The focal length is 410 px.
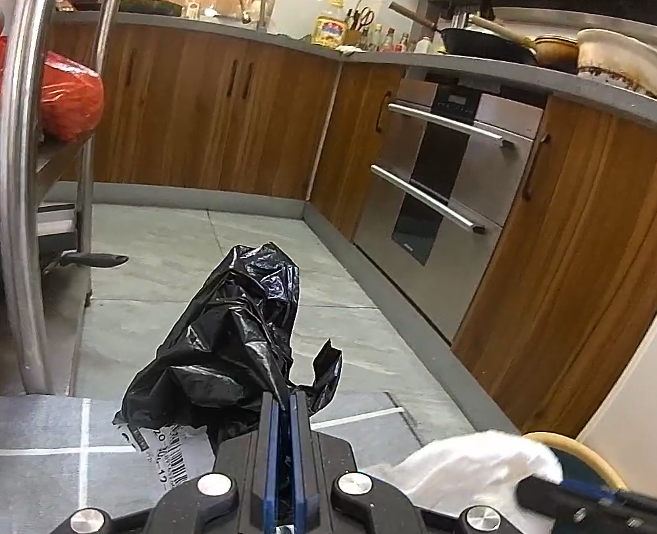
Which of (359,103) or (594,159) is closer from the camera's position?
(594,159)

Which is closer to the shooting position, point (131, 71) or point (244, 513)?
point (244, 513)

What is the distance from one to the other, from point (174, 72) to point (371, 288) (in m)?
1.081

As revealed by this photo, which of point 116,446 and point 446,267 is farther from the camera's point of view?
point 446,267

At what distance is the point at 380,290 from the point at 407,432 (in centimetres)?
80.7

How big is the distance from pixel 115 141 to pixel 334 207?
89.8cm

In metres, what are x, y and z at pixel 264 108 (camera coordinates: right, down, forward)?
(-0.243, -0.646, 1.545)

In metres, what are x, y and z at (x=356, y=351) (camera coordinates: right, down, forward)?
(0.073, 0.214, 1.013)

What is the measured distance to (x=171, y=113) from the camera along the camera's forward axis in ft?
4.613

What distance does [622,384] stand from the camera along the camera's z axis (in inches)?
17.95

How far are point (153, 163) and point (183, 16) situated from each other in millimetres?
634

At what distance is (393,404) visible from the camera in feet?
1.655

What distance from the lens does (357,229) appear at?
1412 millimetres

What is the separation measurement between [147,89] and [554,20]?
1.547 meters

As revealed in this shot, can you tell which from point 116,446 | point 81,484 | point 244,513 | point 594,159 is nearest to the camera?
point 244,513

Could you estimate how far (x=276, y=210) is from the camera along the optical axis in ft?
5.790

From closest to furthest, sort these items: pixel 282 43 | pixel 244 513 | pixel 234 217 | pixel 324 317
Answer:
pixel 244 513, pixel 324 317, pixel 282 43, pixel 234 217

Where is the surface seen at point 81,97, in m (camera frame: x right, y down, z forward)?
(-0.282, -0.210, 0.383)

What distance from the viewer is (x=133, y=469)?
311 millimetres

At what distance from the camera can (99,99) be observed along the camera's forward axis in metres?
0.420

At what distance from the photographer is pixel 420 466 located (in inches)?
6.98

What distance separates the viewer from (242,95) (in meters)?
1.483

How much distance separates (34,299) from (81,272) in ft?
1.784
